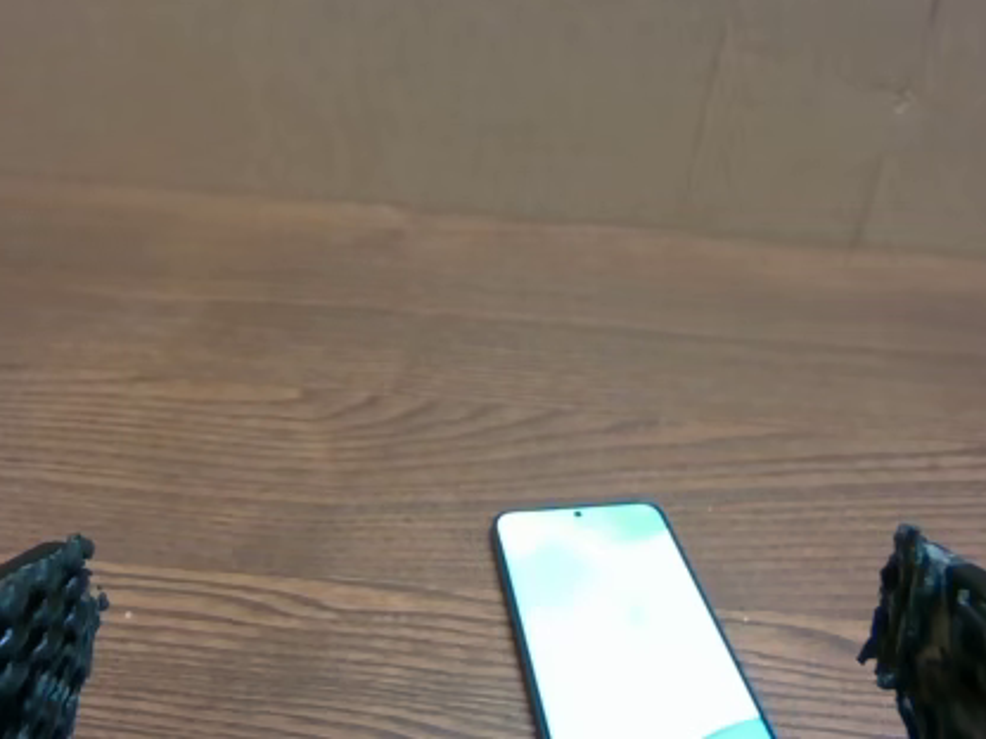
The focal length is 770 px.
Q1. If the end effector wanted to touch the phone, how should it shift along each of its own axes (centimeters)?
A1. 6 cm right / 16 cm down / 12 cm forward.

